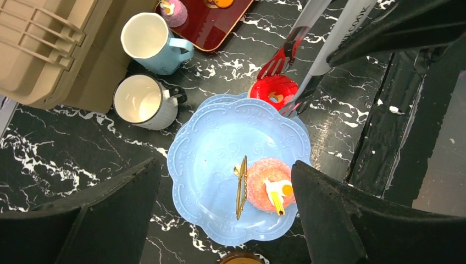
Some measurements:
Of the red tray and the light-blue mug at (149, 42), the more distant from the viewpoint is the red tray.
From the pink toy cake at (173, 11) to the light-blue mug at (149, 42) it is 4.9in.
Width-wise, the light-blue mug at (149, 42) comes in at 2.9in.
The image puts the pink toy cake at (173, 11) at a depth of 18.8in.
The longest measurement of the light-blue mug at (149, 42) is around 4.5in.
